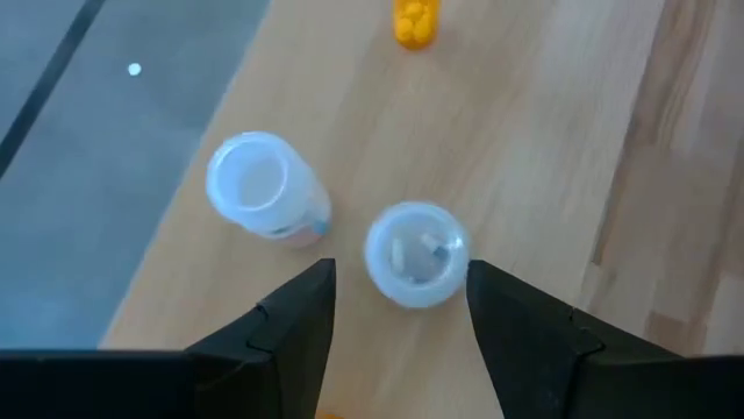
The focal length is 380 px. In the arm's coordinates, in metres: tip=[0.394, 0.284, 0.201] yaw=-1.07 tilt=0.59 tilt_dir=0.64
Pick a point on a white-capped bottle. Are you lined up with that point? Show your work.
White-capped bottle: at (416, 253)
Spot straight below the gripper: (410, 287)
Gap right in the picture ~ 0.004 m
Gap up in the picture ~ 0.015 m
Picture right, in the arm's axes = (cos(yaw), sin(yaw)) = (cos(-1.07), sin(-1.07)) = (0.480, -0.877)
Picture up, in the arm's axes = (-sin(yaw), cos(yaw)) = (0.877, 0.480)
Move = gap right * picture right + gap up * picture up = 0.004 * (0.480, -0.877) + 0.015 * (0.877, 0.480) = (0.015, 0.004) m
Goal = tip + move = (0.394, 0.284) + (0.015, 0.004) = (0.409, 0.288) m
Distance to move = sqrt(0.015**2 + 0.004**2) = 0.016 m
Lined up (within 0.02 m)? 0.016 < 0.02, so yes
